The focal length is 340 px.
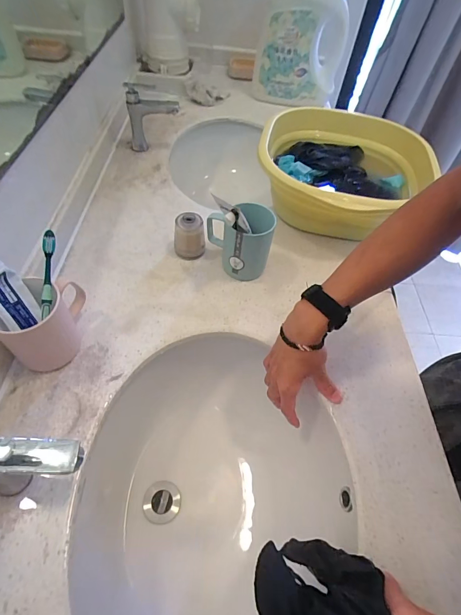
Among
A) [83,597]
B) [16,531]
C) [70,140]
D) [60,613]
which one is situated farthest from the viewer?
[70,140]

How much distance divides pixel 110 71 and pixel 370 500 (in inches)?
40.53

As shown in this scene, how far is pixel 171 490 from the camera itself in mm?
583

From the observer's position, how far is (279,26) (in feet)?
2.888

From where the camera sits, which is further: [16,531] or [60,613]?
[16,531]

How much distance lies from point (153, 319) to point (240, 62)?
105.4 centimetres

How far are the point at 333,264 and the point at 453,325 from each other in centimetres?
124.3

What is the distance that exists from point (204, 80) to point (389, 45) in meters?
0.612

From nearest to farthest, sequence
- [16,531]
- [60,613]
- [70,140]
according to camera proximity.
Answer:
[60,613]
[16,531]
[70,140]

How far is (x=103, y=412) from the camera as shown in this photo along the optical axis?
0.443 m

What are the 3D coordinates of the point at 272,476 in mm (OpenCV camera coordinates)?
(64, 262, 531)

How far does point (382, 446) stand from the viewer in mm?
440

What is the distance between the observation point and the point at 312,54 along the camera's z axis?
93.6cm

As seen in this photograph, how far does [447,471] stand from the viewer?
0.428m

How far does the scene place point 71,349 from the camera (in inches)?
18.99

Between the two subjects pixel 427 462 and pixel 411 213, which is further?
pixel 427 462

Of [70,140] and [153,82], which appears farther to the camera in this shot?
[153,82]

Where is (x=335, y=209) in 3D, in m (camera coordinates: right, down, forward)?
(0.173, -0.161, 0.567)

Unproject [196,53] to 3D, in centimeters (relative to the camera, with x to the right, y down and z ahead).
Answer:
(-11.3, -83.0, 112.1)

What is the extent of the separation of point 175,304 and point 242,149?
642 mm

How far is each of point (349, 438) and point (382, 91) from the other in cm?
125.2

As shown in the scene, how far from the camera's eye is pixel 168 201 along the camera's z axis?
70.3 cm

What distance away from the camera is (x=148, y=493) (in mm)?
533
